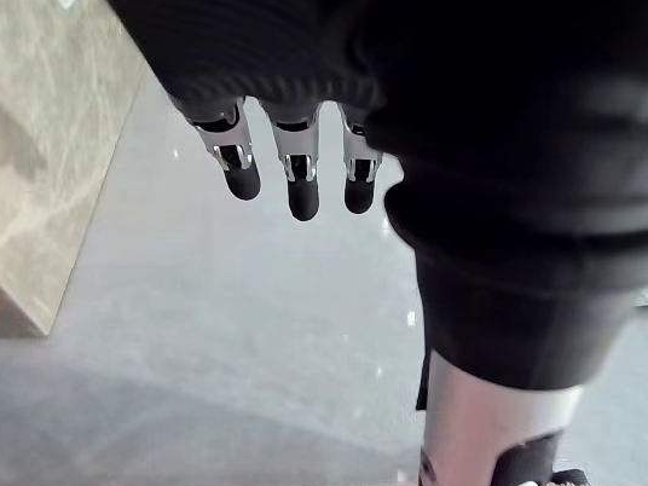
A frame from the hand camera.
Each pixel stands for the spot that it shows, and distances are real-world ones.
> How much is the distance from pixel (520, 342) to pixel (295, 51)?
around 0.064 m
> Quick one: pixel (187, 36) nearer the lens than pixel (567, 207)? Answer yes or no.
no
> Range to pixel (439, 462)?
around 0.078 m
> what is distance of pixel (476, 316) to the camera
around 0.059 m
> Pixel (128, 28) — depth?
around 0.077 m
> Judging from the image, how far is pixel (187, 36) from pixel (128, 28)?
around 0.014 m
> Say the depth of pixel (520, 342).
around 0.057 m
